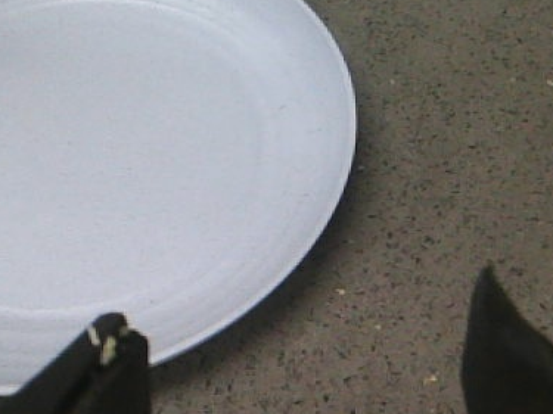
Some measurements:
- Say which is nearer to the lens: the surface at <50, 131> or the surface at <190, 361>.
- the surface at <190, 361>
- How far into the scene is the surface at <431, 19>, counting from the camera in cm?
- 35.6 cm
- Order the surface at <366, 377> and the surface at <193, 112> by distance to the camera: which is closest?
- the surface at <366, 377>
- At what distance from the camera does the surface at <322, 156> appear in cm?
- 28.3 cm
